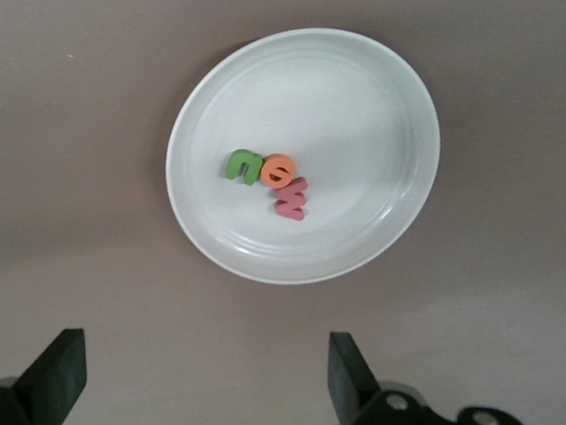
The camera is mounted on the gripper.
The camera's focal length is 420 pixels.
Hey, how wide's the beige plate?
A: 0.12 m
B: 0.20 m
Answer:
B
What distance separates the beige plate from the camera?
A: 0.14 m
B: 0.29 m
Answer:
B
